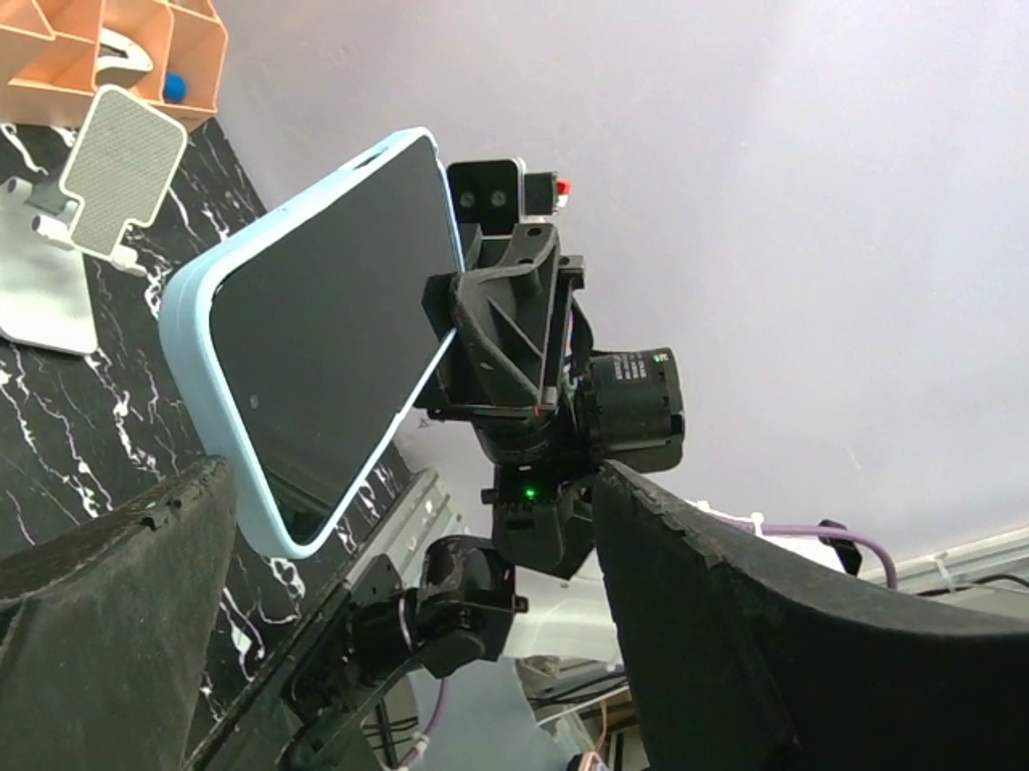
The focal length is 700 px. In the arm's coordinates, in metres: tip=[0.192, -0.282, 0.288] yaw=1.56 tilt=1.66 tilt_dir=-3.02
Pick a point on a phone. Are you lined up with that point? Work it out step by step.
Phone: pixel (301, 344)
Going straight down, the gripper lands at: (301, 521)
Error right in the picture ≈ -0.024 m
Error up in the picture ≈ 0.031 m
Picture right, in the arm's axes = (cos(yaw), sin(yaw)) = (cos(1.56), sin(1.56)) = (0.011, 1.000)
Picture up, in the arm's axes = (-sin(yaw), cos(yaw)) = (-1.000, 0.011)
Move = error right · picture right + error up · picture up = -0.024 · (0.011, 1.000) + 0.031 · (-1.000, 0.011) = (-0.031, -0.024) m
Goal = tip + move = (0.192, -0.282) + (-0.031, -0.024) = (0.161, -0.306) m
Distance to move = √((-0.031)² + (-0.024)²) = 0.039 m
Lined up (within 0.02 m)? 0.039 ≥ 0.02, so no
